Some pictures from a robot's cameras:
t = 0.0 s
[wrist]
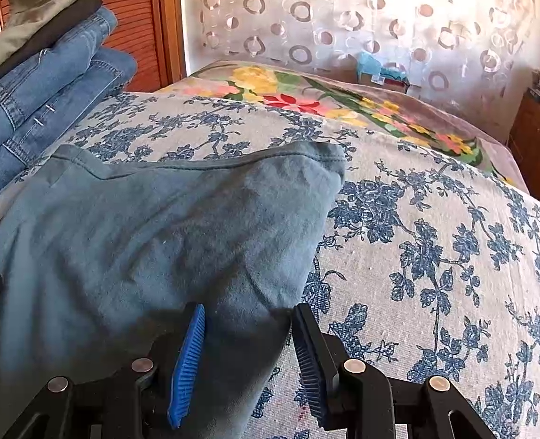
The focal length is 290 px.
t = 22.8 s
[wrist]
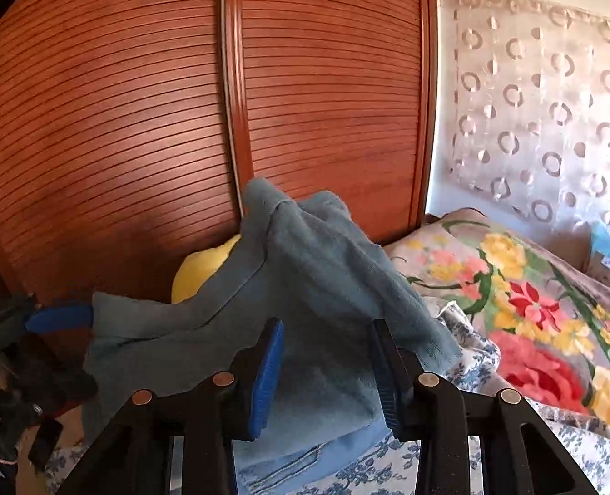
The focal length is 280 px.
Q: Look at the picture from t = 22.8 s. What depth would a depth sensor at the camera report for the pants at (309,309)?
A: The depth is 16.5 cm.
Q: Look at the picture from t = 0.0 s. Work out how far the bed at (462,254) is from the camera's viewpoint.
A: The camera is 16.7 cm from the bed at (462,254).
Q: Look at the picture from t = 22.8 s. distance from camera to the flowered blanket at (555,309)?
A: The depth is 61.7 cm.
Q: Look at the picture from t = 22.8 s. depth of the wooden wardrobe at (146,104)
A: Close to 52.1 cm.
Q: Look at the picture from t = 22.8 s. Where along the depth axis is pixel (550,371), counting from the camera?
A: About 45.7 cm from the camera.
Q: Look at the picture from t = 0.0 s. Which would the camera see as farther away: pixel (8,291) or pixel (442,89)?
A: Pixel (442,89), I'd say.
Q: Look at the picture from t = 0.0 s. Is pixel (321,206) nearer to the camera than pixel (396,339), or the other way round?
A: That would be pixel (396,339).
